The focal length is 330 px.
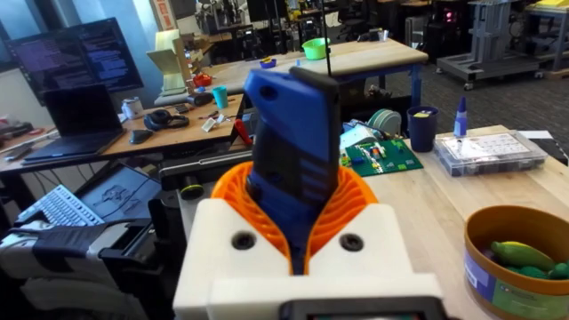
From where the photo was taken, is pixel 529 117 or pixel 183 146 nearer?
pixel 183 146

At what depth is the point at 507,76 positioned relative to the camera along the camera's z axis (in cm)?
360.0

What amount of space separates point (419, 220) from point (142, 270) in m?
0.49

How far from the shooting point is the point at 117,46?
1.67 meters

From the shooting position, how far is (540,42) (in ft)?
11.75

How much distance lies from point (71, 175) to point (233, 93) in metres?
1.35

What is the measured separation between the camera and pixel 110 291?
391 mm

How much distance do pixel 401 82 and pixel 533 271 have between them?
3558 mm

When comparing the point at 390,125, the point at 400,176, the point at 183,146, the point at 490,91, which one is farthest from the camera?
the point at 490,91

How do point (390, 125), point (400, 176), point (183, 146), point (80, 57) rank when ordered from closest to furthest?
point (400, 176)
point (390, 125)
point (183, 146)
point (80, 57)

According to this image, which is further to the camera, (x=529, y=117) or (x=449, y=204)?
(x=529, y=117)

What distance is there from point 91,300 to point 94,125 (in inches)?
59.77

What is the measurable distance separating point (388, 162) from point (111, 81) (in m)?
1.57

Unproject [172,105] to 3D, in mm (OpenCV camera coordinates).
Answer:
(-758, -327, 2132)

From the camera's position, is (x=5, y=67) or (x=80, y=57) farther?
(x=5, y=67)

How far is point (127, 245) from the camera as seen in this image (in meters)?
0.37

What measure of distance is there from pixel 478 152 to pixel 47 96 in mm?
1879

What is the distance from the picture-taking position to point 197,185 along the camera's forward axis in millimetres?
281

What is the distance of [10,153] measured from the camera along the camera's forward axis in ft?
5.34

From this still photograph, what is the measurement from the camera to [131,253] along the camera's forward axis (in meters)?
0.36

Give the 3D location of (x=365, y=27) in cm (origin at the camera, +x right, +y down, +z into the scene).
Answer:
(127.3, -211.3, 535.3)

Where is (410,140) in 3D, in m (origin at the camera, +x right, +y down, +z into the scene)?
(0.320, -0.040, 0.854)

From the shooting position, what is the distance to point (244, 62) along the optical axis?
9.127 ft
